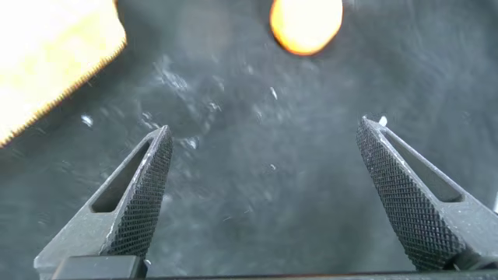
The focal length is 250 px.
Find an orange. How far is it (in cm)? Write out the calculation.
Location: (305, 19)
Opposite edges: (271, 27), (339, 27)
Size in pixels = 339 − 271 = 68 px
True size ≈ 7.3 cm
Distance = focal length × true size ÷ size in pixels = 250 × 7.3 ÷ 68 = 26.8 cm
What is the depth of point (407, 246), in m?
0.085
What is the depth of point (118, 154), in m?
0.215
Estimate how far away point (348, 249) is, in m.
0.250
